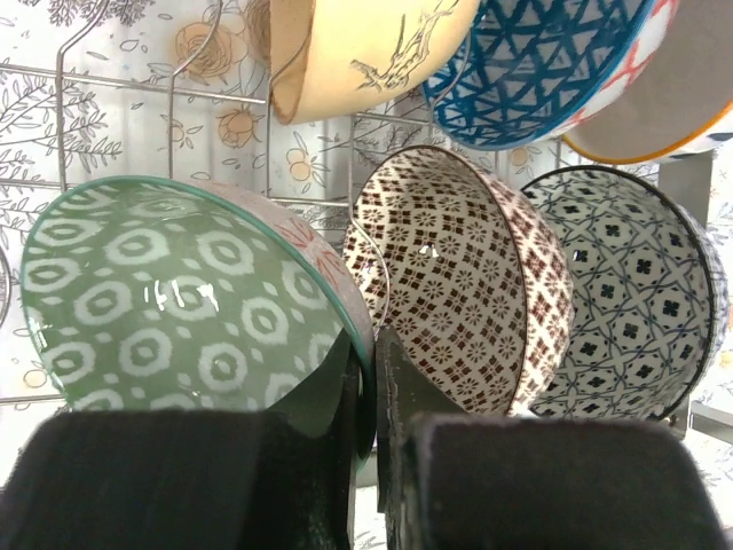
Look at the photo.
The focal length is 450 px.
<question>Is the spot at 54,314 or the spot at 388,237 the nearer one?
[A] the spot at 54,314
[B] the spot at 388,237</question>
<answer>A</answer>
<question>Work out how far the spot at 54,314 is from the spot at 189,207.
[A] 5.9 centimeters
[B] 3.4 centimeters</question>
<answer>A</answer>
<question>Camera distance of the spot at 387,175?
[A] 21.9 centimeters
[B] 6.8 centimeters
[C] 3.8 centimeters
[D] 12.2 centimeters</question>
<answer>A</answer>
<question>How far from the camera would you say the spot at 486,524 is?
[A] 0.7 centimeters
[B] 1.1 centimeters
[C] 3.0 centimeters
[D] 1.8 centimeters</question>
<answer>C</answer>
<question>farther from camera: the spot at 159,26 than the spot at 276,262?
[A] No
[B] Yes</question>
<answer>B</answer>
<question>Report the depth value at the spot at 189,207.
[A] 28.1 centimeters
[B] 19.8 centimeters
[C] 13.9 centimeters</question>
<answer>C</answer>
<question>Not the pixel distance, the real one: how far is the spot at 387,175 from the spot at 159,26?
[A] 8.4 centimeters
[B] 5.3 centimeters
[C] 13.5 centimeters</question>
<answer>C</answer>
